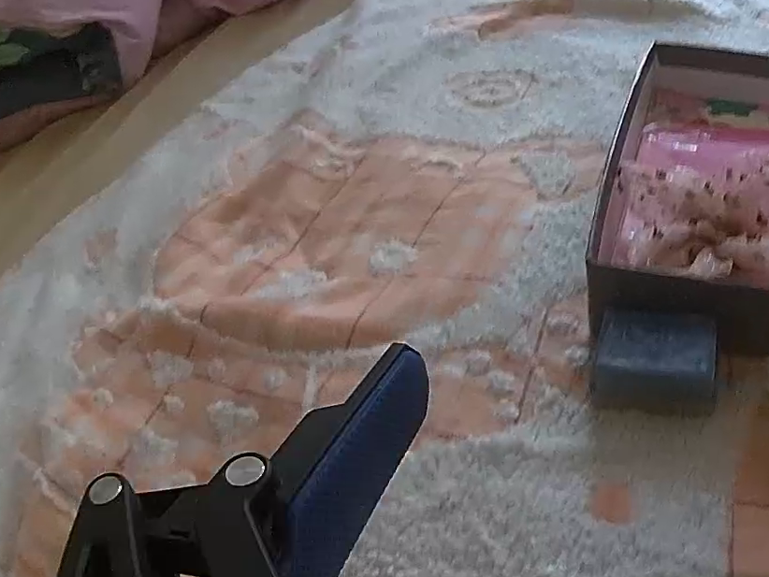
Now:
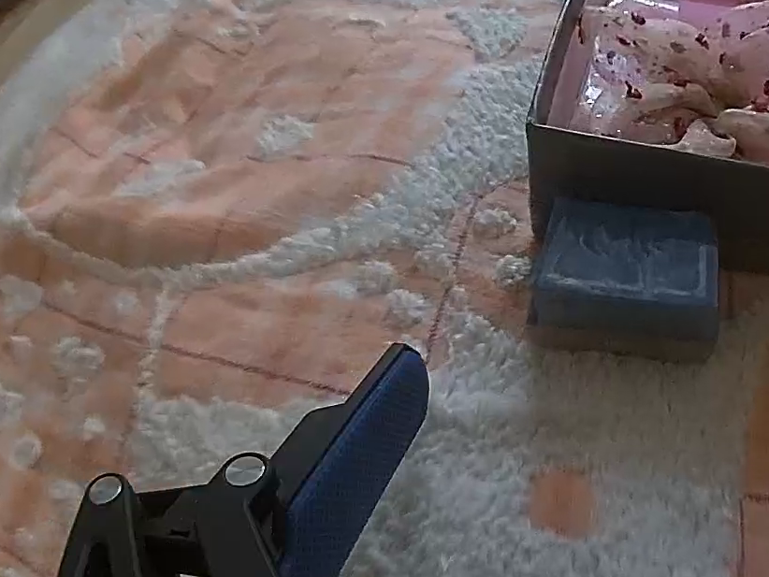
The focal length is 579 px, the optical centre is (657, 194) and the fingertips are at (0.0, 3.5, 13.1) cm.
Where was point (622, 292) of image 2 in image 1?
[652, 368]
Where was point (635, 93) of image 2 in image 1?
[659, 233]
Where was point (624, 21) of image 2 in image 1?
[651, 175]
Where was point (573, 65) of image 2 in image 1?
[614, 210]
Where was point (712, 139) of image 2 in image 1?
[714, 263]
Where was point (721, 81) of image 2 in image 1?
[725, 216]
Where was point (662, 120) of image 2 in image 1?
[679, 250]
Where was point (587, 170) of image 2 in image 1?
[626, 290]
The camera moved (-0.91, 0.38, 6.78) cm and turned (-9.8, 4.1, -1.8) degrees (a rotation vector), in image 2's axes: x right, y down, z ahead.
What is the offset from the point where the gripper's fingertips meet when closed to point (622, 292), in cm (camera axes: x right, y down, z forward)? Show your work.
In image 1: (652, 368)
Lens distortion: too large to triangulate
Depth by eye: about 12.1 cm
Right of the camera = (x - centre x) * depth / focal length = (622 - 657) * 12.1 / 579 = -0.7 cm
Down from the camera = (y - centre y) * depth / focal length = (292 - 194) * 12.1 / 579 = 2.0 cm
Offset = (right, down, depth) - fingertips = (-0.7, 2.0, 12.1) - (0.0, 3.5, 13.1) = (-0.7, -1.5, -1.0) cm
Between the fingers? maybe
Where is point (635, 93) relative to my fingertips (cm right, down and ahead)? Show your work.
In image 1: (659, 233)
Lens distortion: small
With the camera's turn undone = (659, 233) rotated by (9.8, -4.1, 1.8) degrees = (618, 133)
Parallax in y = 133 - 93 = 40 px
Pixels from centre = 133 - 194 = -61 px
Depth = (focal length * move down - pixels from centre * move ahead) / parallax = (579 * 0.38 - (-61) * 6.78) / 40 = (220.02 - (-413.58)) / 40 = 633.6 / 40 = 15.8 cm
Right of the camera = (x - centre x) * depth / focal length = (635 - 657) * 15.8 / 579 = -0.6 cm
Down from the camera = (y - centre y) * depth / focal length = (93 - 194) * 15.8 / 579 = -2.8 cm
Offset = (right, down, depth) - fingertips = (-0.6, -2.8, 15.8) - (0.0, 3.5, 13.1) = (-0.6, -6.3, 2.7) cm
Between the fingers? no
